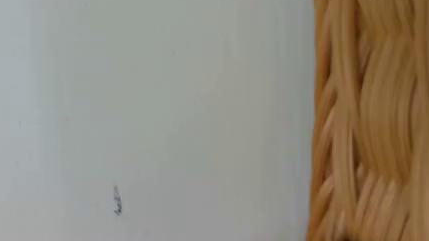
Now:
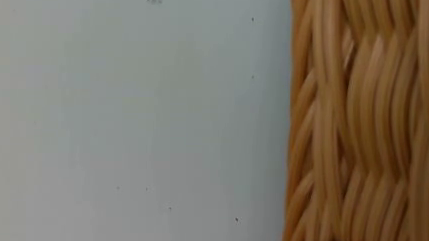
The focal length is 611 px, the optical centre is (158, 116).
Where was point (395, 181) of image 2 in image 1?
moved
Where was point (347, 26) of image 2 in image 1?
moved
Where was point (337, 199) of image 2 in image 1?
moved
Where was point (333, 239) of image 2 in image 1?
moved
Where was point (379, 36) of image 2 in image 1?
moved
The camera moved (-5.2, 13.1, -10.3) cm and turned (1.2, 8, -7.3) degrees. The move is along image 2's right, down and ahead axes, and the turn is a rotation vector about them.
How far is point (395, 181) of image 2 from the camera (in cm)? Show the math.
In image 1: it moved, so can't triangulate
Depth by eye ≈ 13.3 cm
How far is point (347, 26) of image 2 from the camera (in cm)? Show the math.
In image 1: it moved, so can't triangulate
Depth by eye ≈ 15.0 cm
